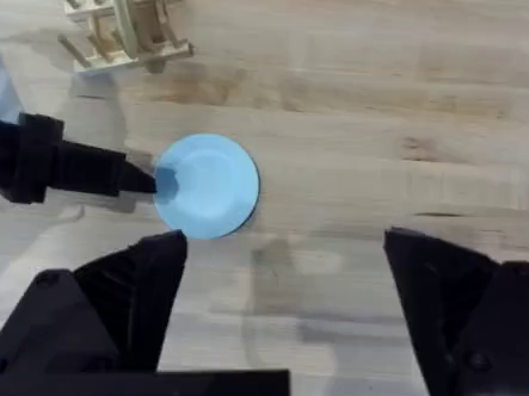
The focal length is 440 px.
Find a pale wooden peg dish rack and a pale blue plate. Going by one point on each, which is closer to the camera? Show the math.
Pale wooden peg dish rack: at (135, 41), depth: about 42.6 cm
Pale blue plate: at (207, 173), depth: about 47.3 cm
Depths: 42.6 < 47.3
Answer: pale wooden peg dish rack
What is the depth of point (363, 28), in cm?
49.5
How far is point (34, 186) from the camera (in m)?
0.315
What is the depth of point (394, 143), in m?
0.482
